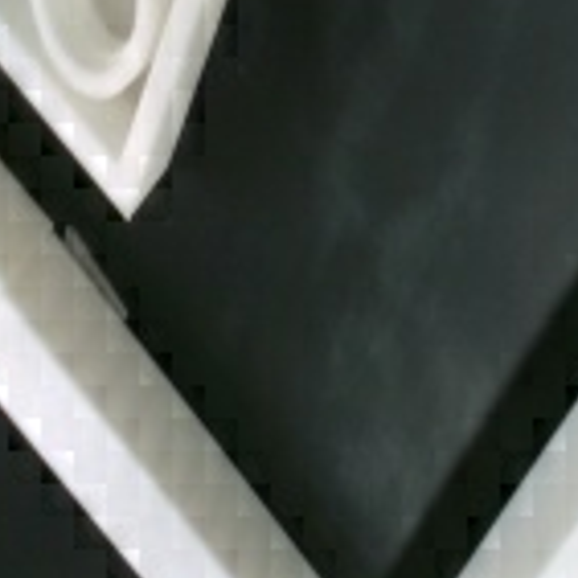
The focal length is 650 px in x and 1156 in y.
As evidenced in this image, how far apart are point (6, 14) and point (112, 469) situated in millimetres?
78

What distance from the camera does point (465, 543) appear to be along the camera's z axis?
0.22 m

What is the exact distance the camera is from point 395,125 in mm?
194

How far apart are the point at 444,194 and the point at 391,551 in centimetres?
7.6

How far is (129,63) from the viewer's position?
173 mm

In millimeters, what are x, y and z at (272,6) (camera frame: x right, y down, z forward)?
(-5, -47, 194)

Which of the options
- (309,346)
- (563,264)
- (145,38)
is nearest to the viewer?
(145,38)

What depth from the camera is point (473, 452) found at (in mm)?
212

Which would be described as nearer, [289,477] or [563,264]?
[563,264]

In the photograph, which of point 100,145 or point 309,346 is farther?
point 309,346

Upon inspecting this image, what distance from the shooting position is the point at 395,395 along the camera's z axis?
0.21m

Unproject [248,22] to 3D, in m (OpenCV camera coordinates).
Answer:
(-0.012, -0.044, 0.196)

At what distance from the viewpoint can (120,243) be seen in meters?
0.22

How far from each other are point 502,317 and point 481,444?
0.03 metres

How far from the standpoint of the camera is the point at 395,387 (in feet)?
0.69

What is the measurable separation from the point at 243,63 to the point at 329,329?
0.06m

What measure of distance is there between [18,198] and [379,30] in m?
0.12

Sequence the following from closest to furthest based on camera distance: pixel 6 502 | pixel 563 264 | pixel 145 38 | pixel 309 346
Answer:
pixel 145 38 < pixel 563 264 < pixel 309 346 < pixel 6 502

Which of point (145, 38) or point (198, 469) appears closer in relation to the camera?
point (145, 38)

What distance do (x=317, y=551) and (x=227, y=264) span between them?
2.66 inches

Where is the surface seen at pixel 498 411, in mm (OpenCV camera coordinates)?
(69, 23, 207)

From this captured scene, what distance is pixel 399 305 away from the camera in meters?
0.21

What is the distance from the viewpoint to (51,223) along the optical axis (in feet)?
0.73
